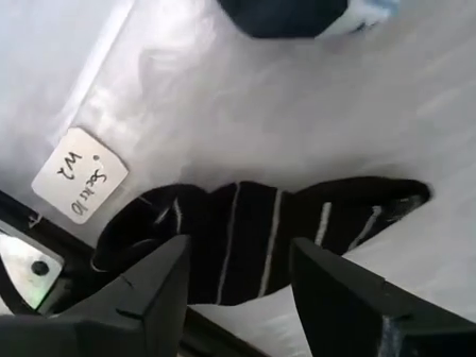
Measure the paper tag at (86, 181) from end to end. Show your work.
Actual span ≈ 3.5 cm
Edge pixels: (51, 155), (107, 197)
Span in pixels = √((107 - 51)² + (197 - 155)²) = 70 px
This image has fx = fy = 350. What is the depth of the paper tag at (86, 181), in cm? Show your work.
Depth = focal length · actual span / span in pixels = 350 · 3.5 / 70 = 17.5 cm
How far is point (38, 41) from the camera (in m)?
0.145
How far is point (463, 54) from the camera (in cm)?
13.5
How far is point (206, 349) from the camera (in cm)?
21.0
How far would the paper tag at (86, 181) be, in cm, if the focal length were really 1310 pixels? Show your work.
Depth = focal length · actual span / span in pixels = 1310 · 3.5 / 70 = 65.5 cm
